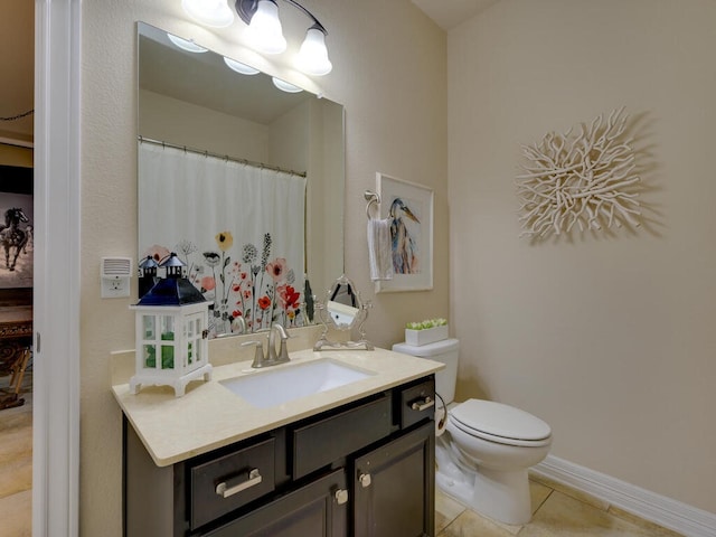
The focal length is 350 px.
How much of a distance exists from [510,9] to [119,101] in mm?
2221

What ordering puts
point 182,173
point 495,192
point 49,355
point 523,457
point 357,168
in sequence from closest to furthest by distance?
point 49,355, point 182,173, point 523,457, point 357,168, point 495,192

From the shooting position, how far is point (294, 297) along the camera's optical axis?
1.57m

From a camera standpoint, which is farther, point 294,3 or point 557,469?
point 557,469

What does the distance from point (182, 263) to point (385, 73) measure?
1.54 meters

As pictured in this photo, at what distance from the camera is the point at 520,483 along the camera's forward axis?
161cm

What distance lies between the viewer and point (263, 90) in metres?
1.47

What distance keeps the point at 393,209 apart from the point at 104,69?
4.55ft

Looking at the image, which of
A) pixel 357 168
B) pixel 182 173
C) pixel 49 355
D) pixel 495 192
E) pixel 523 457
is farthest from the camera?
pixel 495 192

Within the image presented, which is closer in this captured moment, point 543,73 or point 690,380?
point 690,380

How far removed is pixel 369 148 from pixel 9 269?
12.4 feet

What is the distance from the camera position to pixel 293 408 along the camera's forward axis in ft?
3.05

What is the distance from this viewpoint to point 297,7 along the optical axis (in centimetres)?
152

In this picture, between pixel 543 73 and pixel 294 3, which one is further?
pixel 543 73

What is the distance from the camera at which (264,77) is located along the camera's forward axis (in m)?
1.46

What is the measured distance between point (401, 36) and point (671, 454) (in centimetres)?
259

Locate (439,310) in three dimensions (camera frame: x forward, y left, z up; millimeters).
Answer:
(2342, -548, -283)

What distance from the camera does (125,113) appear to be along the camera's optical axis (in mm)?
1124

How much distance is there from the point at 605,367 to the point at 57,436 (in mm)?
2276

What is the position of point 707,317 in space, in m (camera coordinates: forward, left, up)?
(1.52, -1.53, -0.21)

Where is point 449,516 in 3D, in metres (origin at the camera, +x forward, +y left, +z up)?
(1.67, -0.44, -1.19)

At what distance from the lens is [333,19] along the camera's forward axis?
173 centimetres

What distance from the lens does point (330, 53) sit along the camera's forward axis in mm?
1720
